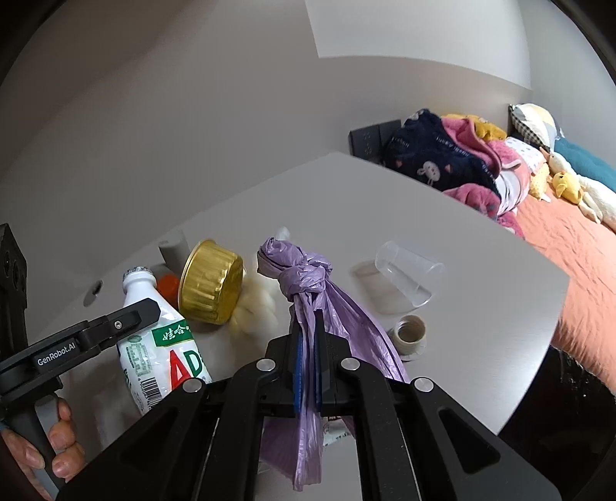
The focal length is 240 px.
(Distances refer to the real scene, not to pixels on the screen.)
**Question:** How far is point 349,102 from point 229,288? Round it. Say it as you would aloud.
**Answer:** Forty-five centimetres.

**Question:** Compute the depth of point 349,102 in camera coordinates. Round it. Say it as you would aloud.
**Answer:** Forty-two centimetres.

**Question:** Say the depth of point 387,262. Round it. Say it as you would aloud.
**Answer:** Twenty-three centimetres.

**Question:** What distance separates point 229,288 from the camera? Round it. Say it as you would aloud.
**Answer:** Twenty-one centimetres.

